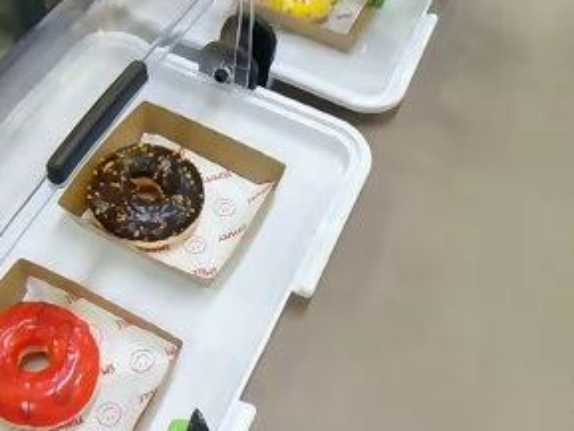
(1) Which is nearest the camera out of the chocolate donut seen at (145,195) and the red-glazed donut seen at (32,398)?
Solution: the red-glazed donut
(2) how wide the chocolate donut seen at (145,195) is?
Solution: 9.1 cm
(3) For the log: distance between the chocolate donut seen at (145,195) and the red-glazed donut seen at (32,398)?
Solution: 18.7 cm
